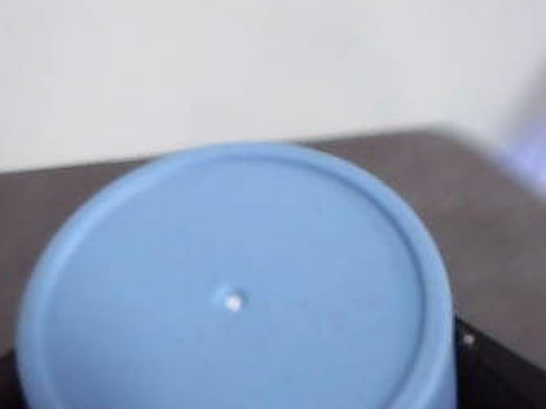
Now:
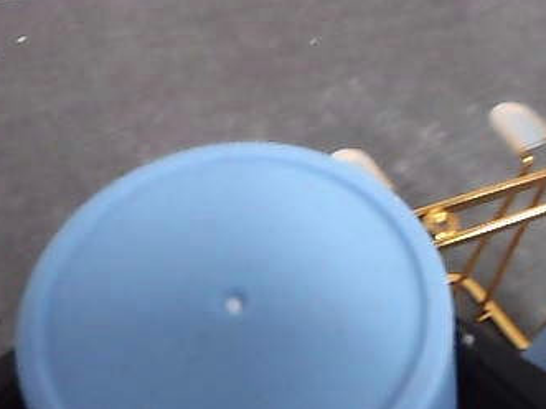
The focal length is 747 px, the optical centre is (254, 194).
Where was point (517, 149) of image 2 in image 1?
hidden
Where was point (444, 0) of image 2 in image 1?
hidden
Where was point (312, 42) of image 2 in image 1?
hidden
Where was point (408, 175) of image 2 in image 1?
hidden
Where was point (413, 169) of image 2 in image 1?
hidden
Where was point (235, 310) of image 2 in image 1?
moved
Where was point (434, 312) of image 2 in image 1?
moved
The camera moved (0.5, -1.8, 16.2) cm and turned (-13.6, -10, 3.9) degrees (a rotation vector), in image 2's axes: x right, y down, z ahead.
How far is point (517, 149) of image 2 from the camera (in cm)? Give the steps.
In image 1: hidden, so can't triangulate
Depth by eye ≈ 30.3 cm
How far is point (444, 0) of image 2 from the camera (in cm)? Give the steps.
In image 1: hidden, so can't triangulate
Depth by eye ≈ 63.3 cm
